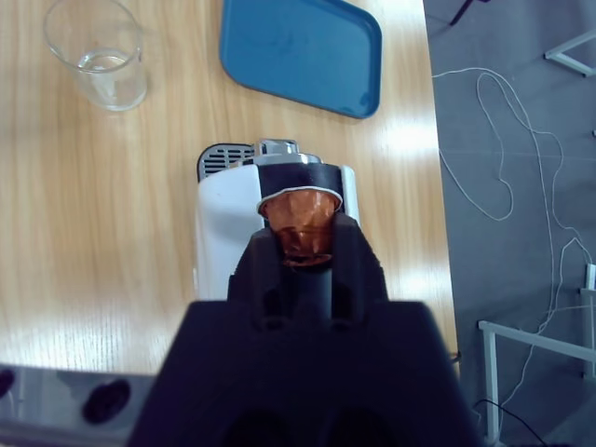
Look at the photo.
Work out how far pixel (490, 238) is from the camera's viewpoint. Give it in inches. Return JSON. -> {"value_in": 66.8}
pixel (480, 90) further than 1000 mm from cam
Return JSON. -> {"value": true}
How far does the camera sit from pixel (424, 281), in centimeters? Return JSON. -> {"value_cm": 47.0}
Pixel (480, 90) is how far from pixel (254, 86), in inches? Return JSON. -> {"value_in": 74.4}
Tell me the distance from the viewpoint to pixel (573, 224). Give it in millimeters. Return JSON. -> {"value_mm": 2099}
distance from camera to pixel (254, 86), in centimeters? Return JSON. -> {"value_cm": 35.2}
